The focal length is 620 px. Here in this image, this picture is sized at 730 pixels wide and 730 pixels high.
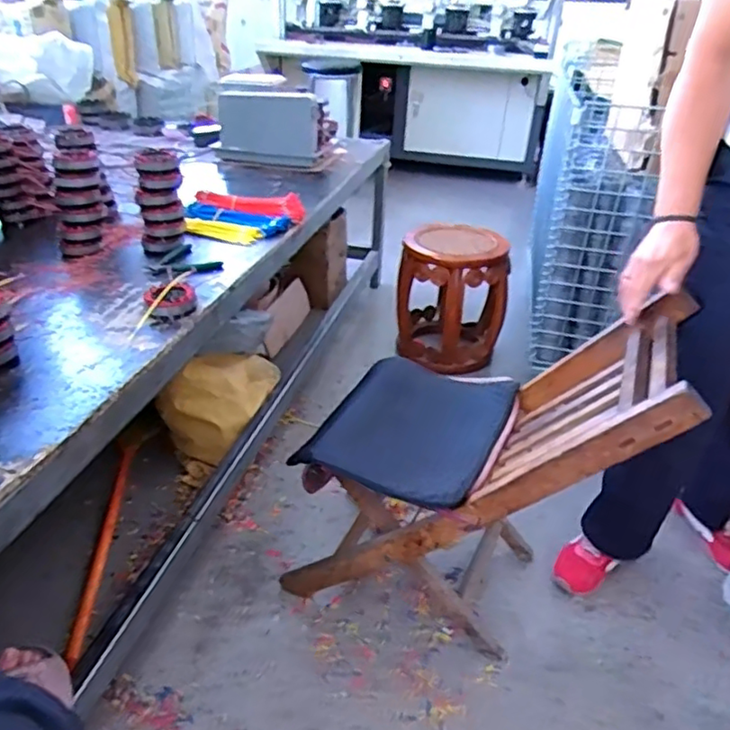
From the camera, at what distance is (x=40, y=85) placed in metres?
2.128

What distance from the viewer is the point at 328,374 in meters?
1.861

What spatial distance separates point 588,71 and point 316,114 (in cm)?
119.0

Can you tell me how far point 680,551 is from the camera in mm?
1325

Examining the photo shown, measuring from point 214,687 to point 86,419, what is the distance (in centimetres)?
56.3

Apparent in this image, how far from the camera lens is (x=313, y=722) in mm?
1021

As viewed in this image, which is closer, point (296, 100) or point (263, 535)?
point (263, 535)

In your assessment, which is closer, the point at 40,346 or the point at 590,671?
the point at 40,346

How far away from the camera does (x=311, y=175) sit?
1.761 m

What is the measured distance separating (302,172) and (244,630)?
1195 mm

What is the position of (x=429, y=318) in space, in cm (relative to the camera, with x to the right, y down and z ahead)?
(21.4, -15.6, 208.4)

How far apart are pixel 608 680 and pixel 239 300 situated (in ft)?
3.069

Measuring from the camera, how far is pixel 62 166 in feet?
3.772

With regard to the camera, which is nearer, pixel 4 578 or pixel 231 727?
pixel 231 727

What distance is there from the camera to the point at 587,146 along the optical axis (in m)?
1.487

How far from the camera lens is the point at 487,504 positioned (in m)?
0.922

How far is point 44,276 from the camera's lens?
45.12 inches

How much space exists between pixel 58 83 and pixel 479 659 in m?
2.239

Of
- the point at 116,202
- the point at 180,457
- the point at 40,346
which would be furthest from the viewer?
the point at 180,457

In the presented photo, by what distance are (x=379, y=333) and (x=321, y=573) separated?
1.378 m

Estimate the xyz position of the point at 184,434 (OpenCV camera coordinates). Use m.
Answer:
(-0.424, 0.163, 1.457)

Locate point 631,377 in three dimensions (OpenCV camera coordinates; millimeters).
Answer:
(374, 18, 890)

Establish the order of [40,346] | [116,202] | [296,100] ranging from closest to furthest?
[40,346] → [116,202] → [296,100]
